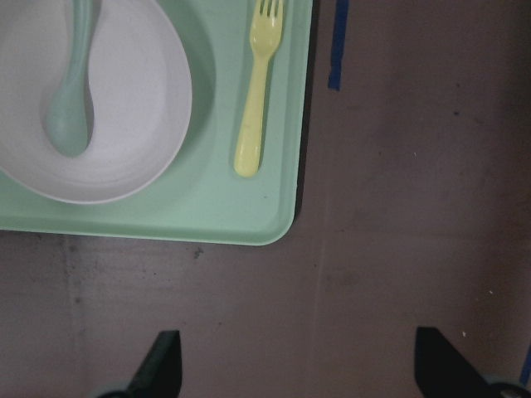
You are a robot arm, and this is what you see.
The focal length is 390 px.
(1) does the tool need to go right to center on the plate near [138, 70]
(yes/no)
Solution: No
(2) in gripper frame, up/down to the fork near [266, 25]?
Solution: 0.184 m up
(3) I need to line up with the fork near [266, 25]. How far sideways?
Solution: 0.014 m to the left
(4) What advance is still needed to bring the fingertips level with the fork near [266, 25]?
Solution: 0.174 m
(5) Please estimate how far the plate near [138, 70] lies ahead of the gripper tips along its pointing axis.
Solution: 0.182 m
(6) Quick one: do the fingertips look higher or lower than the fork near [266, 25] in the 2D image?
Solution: Lower
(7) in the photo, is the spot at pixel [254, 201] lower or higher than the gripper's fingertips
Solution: Higher
